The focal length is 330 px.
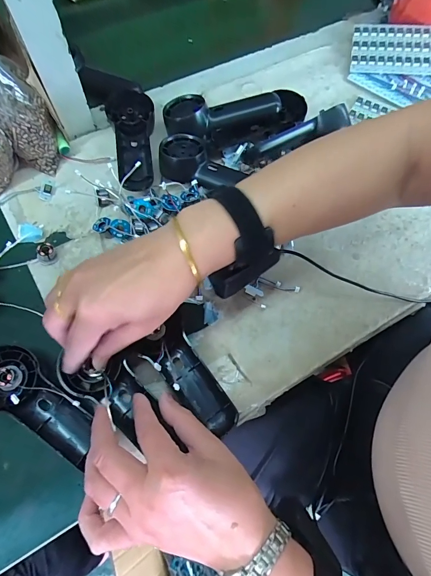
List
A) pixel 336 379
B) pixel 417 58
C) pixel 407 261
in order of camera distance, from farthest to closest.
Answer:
pixel 417 58 → pixel 336 379 → pixel 407 261

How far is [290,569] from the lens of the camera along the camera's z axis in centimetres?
23.4

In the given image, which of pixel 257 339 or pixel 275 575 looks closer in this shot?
pixel 275 575

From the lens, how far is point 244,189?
10.62 inches

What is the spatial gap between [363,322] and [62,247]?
358mm

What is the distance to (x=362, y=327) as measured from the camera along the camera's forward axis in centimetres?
37.9

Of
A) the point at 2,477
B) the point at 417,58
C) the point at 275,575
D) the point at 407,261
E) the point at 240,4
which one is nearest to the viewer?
the point at 275,575

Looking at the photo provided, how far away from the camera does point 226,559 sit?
0.23m

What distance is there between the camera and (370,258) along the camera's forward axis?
414mm

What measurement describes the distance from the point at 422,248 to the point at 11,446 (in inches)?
20.09

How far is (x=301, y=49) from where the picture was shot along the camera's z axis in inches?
21.27

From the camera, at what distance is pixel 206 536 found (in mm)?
233

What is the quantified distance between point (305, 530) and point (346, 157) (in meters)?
0.32

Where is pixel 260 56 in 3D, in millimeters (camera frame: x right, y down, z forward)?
(71, -365, 528)

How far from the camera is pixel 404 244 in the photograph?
422mm

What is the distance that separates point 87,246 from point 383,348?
15.88 inches

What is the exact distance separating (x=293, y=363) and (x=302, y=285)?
0.09 meters

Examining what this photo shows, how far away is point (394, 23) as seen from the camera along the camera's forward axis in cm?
53.1

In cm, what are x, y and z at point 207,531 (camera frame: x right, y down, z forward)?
(-0.6, 17.0, 23.3)

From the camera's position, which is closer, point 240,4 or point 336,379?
point 336,379

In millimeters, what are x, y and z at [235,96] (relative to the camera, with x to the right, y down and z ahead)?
(29, -279, 488)

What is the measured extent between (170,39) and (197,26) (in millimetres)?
66

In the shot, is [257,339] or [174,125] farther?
[174,125]
